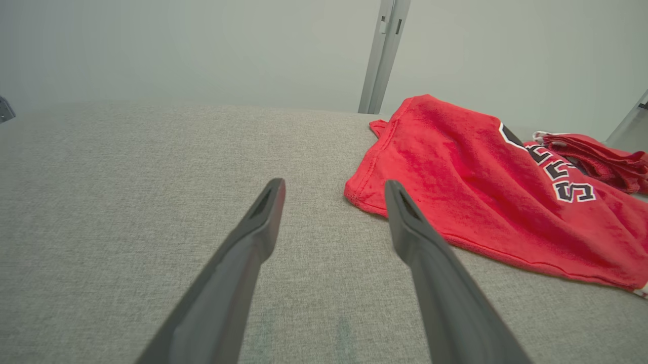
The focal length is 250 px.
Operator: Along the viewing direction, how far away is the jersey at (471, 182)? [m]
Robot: That's 0.244 m.
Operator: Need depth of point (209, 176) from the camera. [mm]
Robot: It's 242 mm away.
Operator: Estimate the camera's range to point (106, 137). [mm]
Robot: Somewhere near 278 mm.
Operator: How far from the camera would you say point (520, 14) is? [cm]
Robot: Roughly 64.1 cm from the viewpoint.
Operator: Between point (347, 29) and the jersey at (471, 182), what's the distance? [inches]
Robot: My estimate is 21.0 in.
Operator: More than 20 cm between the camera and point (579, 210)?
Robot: Yes
